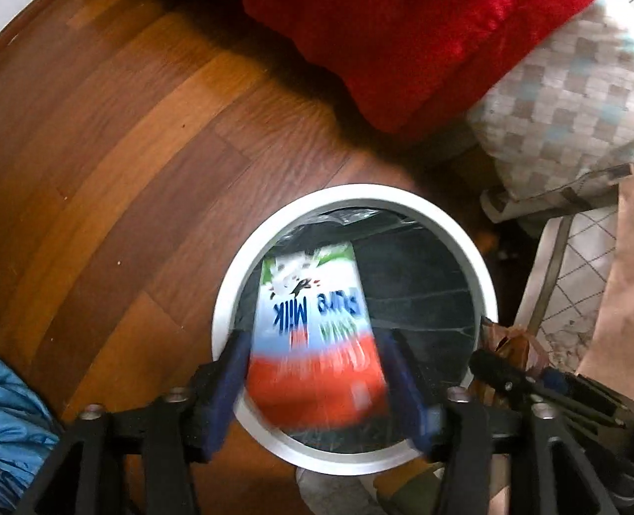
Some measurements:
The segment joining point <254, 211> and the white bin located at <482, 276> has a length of 37.0cm.
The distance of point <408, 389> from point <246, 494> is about 56.8cm.
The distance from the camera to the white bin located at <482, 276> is 24.9cm.
